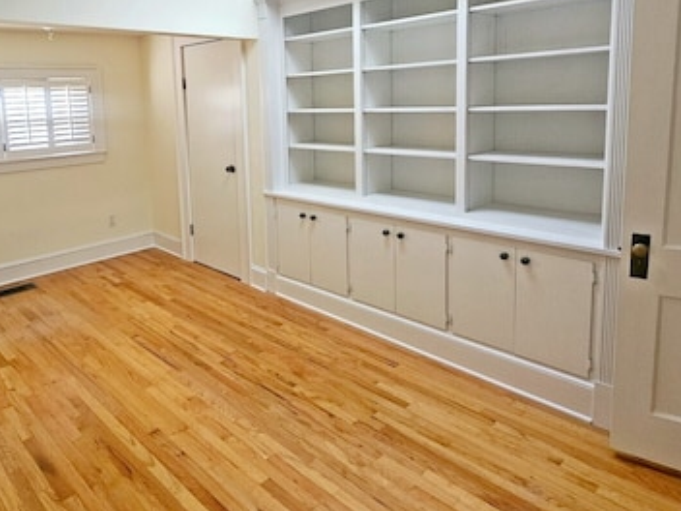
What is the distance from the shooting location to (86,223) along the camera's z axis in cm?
498

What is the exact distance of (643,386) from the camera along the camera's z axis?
2.52m

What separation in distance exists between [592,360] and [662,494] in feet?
1.92

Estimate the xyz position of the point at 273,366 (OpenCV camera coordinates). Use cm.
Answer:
(-41, 63, 323)

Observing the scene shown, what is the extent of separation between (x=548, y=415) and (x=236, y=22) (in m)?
3.00

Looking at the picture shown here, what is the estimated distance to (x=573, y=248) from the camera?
276 centimetres

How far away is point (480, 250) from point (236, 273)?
7.41 ft

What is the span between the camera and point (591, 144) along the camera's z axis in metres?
3.10

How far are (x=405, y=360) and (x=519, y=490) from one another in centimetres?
108

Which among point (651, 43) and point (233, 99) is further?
point (233, 99)

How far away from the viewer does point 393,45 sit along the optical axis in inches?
146

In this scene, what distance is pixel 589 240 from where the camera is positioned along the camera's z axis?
275 centimetres

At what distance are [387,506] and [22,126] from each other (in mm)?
4161

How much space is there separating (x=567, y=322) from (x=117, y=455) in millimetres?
2171

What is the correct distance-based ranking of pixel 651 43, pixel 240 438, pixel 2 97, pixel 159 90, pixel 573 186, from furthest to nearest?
pixel 159 90, pixel 2 97, pixel 573 186, pixel 240 438, pixel 651 43

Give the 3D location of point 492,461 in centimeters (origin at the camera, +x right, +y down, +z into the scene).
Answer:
(60, 84, 254)

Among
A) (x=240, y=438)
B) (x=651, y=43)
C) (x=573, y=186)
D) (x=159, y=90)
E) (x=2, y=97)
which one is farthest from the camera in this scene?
(x=159, y=90)

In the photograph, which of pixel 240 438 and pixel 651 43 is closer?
pixel 651 43

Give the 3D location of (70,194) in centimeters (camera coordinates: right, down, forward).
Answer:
(-256, -57, 481)

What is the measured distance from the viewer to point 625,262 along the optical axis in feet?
8.01

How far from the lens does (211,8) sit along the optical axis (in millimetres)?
3429

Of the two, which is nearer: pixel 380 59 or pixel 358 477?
pixel 358 477

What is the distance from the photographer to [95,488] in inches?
86.7
